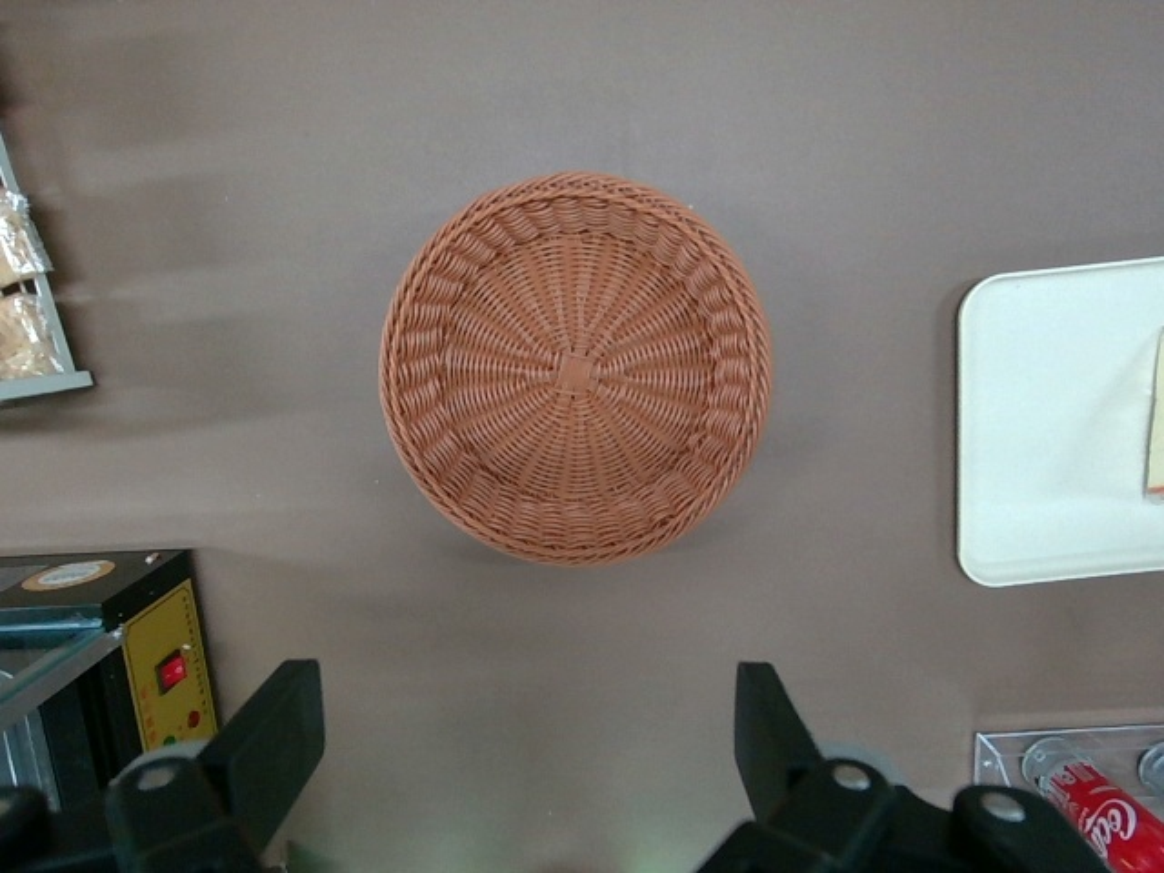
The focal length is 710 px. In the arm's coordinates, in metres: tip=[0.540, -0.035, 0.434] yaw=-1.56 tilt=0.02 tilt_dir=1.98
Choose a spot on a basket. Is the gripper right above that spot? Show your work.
Basket: pixel (575, 355)
Going straight down, the gripper lands at: (578, 420)
Offset right in the picture: about -0.001 m
Offset up in the picture: about 0.053 m
Picture right, in the arm's axes = (cos(yaw), sin(yaw)) = (cos(-1.56), sin(-1.56)) = (0.011, -1.000)
Picture up, in the arm's axes = (-sin(yaw), cos(yaw)) = (1.000, 0.011)
Move = offset right * picture right + offset up * picture up = -0.001 * (0.011, -1.000) + 0.053 * (1.000, 0.011) = (0.053, 0.002) m
New position = tip + move = (0.540, -0.035) + (0.053, 0.002) = (0.593, -0.033) m
Length of the move = sqrt(0.053^2 + 0.002^2) = 0.053 m
Lined up (within 0.02 m)? 0.053 >= 0.02, so no
